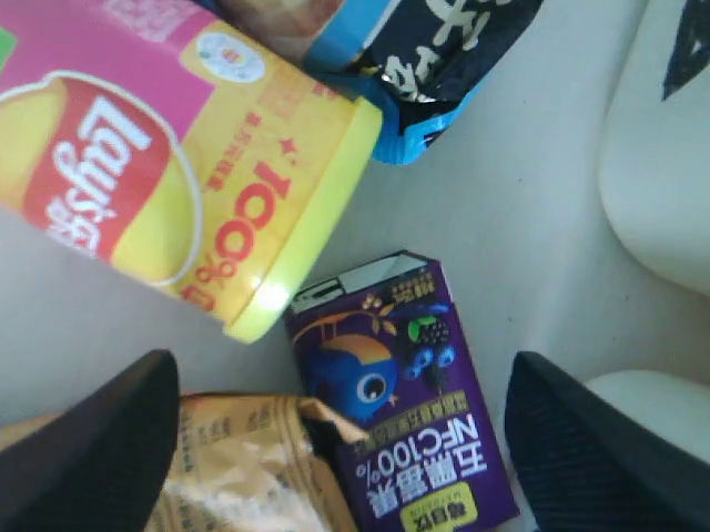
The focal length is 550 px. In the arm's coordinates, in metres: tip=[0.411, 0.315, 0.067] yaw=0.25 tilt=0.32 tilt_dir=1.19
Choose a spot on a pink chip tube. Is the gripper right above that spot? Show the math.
Pink chip tube: at (155, 167)
Where the gripper would land: (324, 339)
Error right in the picture ≈ -0.041 m
Error up in the picture ≈ 0.047 m
Picture right, in the arm's axes = (cos(yaw), sin(yaw)) = (cos(0.25), sin(0.25)) = (0.969, 0.247)
Picture up, in the arm's axes = (-sin(yaw), cos(yaw)) = (-0.247, 0.969)
Move = error right × picture right + error up × picture up = -0.041 × (0.969, 0.247) + 0.047 × (-0.247, 0.969) = (-0.051, 0.035) m
New position = tip + move = (0.411, 0.315) + (-0.051, 0.035) = (0.360, 0.350) m
Length of the move = √((-0.051)² + 0.035²) = 0.062 m
Lined up (within 0.02 m)? 0.062 ≥ 0.02, so no
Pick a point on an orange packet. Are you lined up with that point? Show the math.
Orange packet: at (233, 471)
Where the gripper would land: (324, 339)
Error right in the picture ≈ -0.025 m
Error up in the picture ≈ -0.027 m
Picture right, in the arm's axes = (cos(yaw), sin(yaw)) = (cos(0.25), sin(0.25)) = (0.969, 0.247)
Picture up, in the arm's axes = (-sin(yaw), cos(yaw)) = (-0.247, 0.969)
Move = error right × picture right + error up × picture up = -0.025 × (0.969, 0.247) + (-0.027) × (-0.247, 0.969) = (-0.018, -0.032) m
New position = tip + move = (0.411, 0.315) + (-0.018, -0.032) = (0.393, 0.283) m
Length of the move = √((-0.018)² + (-0.032)²) = 0.037 m
Lined up (within 0.02 m)? 0.037 ≥ 0.02, so no
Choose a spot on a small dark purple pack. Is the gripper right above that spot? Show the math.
Small dark purple pack: at (426, 432)
Where the gripper would land: (324, 339)
Error right in the picture ≈ 0.030 m
Error up in the picture ≈ -0.027 m
Picture right, in the arm's axes = (cos(yaw), sin(yaw)) = (cos(0.25), sin(0.25)) = (0.969, 0.247)
Picture up, in the arm's axes = (-sin(yaw), cos(yaw)) = (-0.247, 0.969)
Move = error right × picture right + error up × picture up = 0.030 × (0.969, 0.247) + (-0.027) × (-0.247, 0.969) = (0.036, -0.019) m
New position = tip + move = (0.411, 0.315) + (0.036, -0.019) = (0.447, 0.296) m
Length of the move = √(0.036² + (-0.019)²) = 0.041 m
Lined up (within 0.02 m)? 0.041 ≥ 0.02, so no
